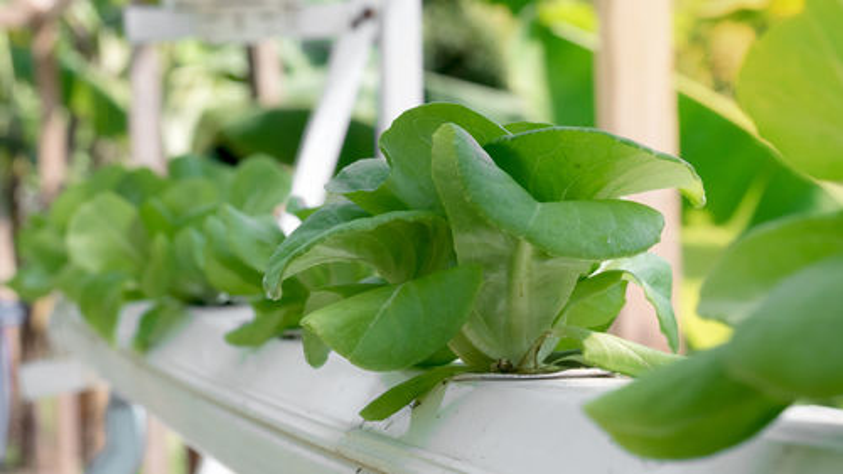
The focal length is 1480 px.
Which is the closer of the two, the spot at x=366, y=338 or the blurred green leaf at x=107, y=237? Answer: The spot at x=366, y=338.
I need to know which is nearer the camera, the spot at x=617, y=176 or the spot at x=749, y=403. Answer: The spot at x=749, y=403.
closer one? the rounded green leaf at x=548, y=216 / the spot at x=191, y=2 Answer: The rounded green leaf at x=548, y=216.
What is the direct line distance between the blurred green leaf at x=107, y=237 and the leafy vegetable at x=486, y=248 in mm? Answer: 626 millimeters.
For this image, determine the depth of the leafy vegetable at x=486, y=248. Answer in mm. Answer: 739 millimeters.
